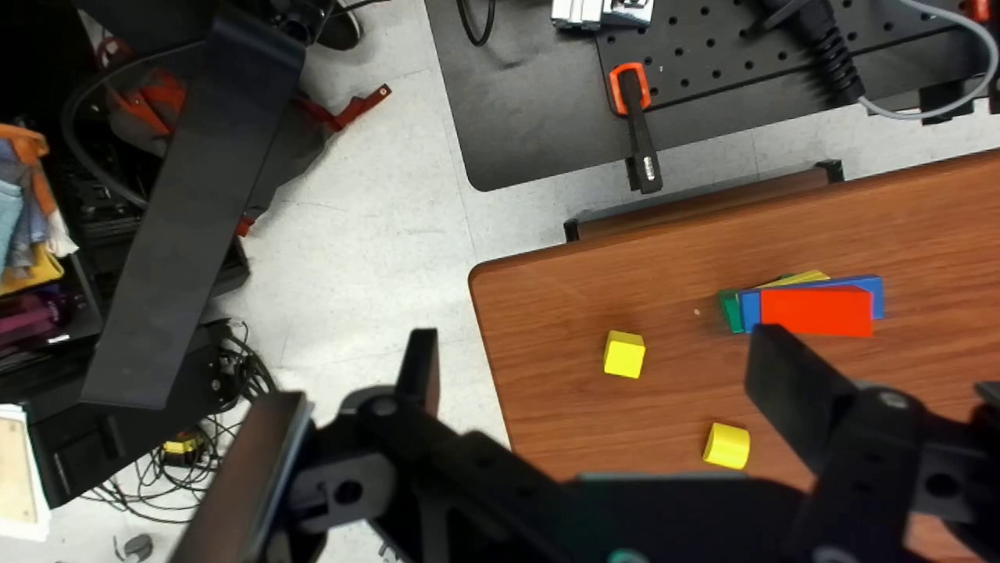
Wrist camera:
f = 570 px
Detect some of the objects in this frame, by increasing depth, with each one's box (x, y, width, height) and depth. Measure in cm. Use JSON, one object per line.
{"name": "red block", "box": [760, 286, 113, 52], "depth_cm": 38.5}
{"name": "blue block", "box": [738, 275, 146, 58], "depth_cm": 41.1}
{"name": "black power plug", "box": [761, 0, 104, 104], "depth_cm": 44.5}
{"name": "green block", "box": [717, 289, 27, 45], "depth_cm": 46.1}
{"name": "black perforated metal plate", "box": [596, 0, 358, 108], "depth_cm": 48.0}
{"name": "orange and black clamp", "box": [609, 63, 54, 131], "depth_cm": 49.3}
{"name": "yellow cube", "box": [604, 330, 41, 48], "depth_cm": 49.3}
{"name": "yellow cube", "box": [703, 423, 47, 47], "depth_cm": 50.8}
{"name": "orange cloth", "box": [0, 124, 57, 93], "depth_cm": 90.4}
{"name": "blue cloth", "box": [23, 181, 25, 63], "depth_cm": 92.8}

